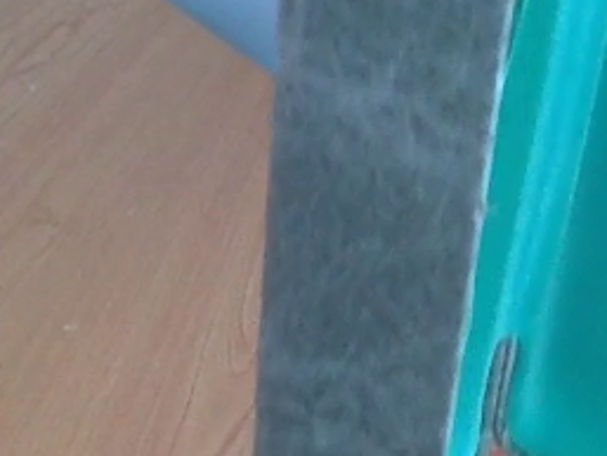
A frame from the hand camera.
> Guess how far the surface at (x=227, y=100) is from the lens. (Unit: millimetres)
Around 665 mm.
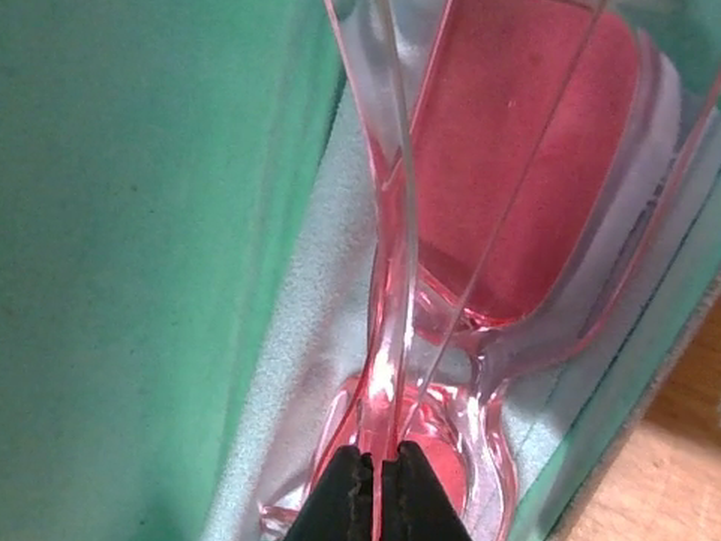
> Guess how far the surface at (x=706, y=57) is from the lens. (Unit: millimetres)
Around 70 mm.
